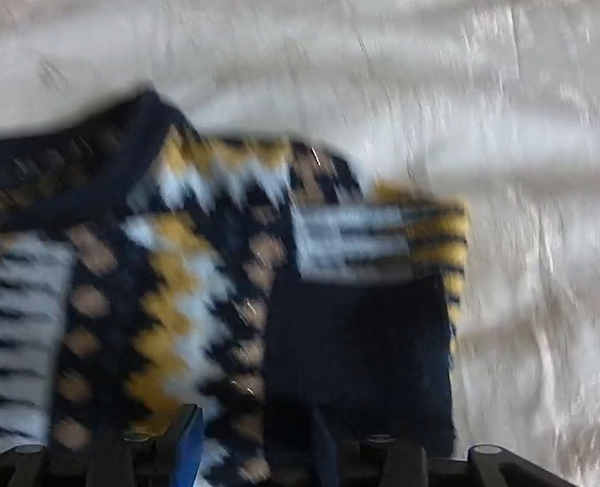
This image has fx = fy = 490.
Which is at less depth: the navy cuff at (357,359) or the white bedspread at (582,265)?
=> navy cuff
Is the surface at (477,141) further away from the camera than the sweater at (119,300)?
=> yes
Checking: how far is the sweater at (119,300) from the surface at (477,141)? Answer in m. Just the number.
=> 0.182
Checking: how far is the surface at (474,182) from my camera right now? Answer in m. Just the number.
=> 0.219
